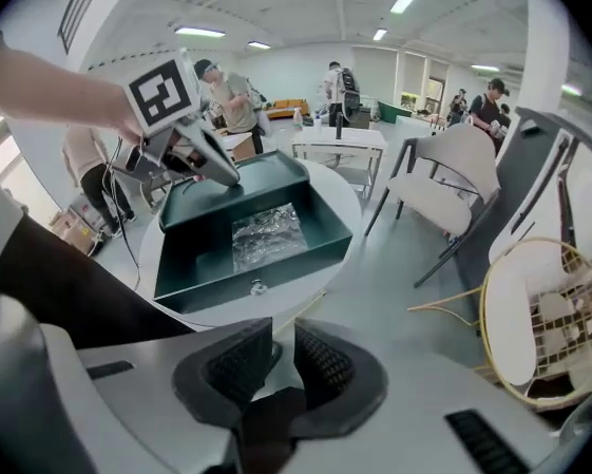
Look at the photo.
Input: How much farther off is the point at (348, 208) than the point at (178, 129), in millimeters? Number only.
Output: 168
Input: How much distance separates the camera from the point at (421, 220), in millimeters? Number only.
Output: 1146
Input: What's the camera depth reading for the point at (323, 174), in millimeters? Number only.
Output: 387
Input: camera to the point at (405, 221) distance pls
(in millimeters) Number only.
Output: 1148
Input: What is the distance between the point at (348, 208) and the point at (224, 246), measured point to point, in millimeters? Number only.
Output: 239
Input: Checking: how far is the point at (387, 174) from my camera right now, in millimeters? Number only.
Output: 1969
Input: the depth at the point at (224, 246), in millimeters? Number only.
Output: 259
